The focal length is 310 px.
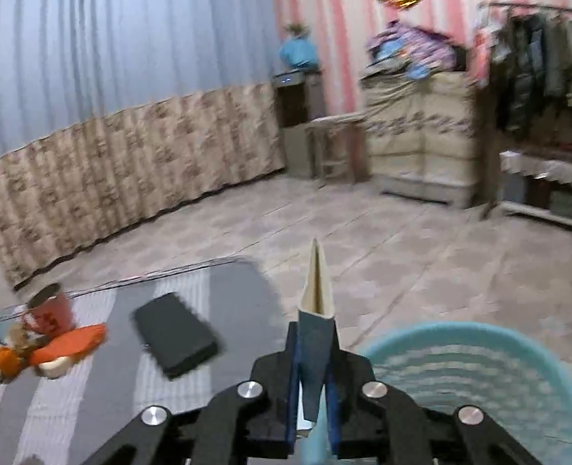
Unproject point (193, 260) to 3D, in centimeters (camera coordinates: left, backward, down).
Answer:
(51.8, -168.8, 15.3)

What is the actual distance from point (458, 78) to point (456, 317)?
137.6 centimetres

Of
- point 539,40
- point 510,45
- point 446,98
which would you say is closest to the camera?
point 539,40

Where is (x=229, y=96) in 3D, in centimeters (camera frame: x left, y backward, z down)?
(53.9, -267.9, -126.3)

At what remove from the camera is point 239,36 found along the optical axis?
255.1cm

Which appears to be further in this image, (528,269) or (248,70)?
(248,70)

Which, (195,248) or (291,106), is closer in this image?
(195,248)

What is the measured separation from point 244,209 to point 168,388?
212.3 cm

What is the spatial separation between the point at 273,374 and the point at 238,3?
130.33 inches

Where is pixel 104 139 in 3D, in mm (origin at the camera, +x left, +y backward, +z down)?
(1412, -2043, -726)

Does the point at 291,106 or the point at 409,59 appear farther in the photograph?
the point at 291,106

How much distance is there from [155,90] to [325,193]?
1.67m

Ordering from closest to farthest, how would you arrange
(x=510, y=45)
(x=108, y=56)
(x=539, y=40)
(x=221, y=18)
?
(x=539, y=40) < (x=510, y=45) < (x=108, y=56) < (x=221, y=18)

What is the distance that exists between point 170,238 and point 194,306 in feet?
5.82

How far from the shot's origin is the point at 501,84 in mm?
1362

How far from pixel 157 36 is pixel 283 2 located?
140.0 cm

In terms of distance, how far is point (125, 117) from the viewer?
2134 millimetres

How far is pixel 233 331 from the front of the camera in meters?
0.37

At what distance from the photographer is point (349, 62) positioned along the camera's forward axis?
2.46 m

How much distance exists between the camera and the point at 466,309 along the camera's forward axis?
96.9 cm

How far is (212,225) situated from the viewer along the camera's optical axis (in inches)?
85.29

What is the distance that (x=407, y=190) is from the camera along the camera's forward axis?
2.02 meters

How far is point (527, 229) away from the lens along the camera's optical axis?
140.3cm
